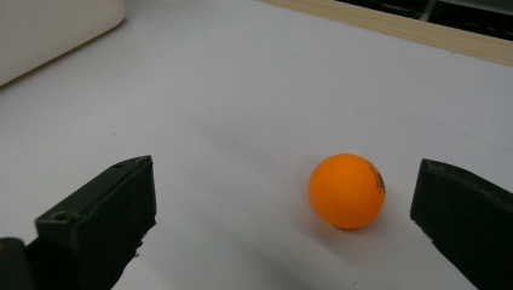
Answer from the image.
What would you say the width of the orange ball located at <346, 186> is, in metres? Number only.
0.038
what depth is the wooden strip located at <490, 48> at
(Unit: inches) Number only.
9.6
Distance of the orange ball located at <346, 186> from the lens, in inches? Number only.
5.2
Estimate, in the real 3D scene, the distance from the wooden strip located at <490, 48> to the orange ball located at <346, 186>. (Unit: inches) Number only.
9.3
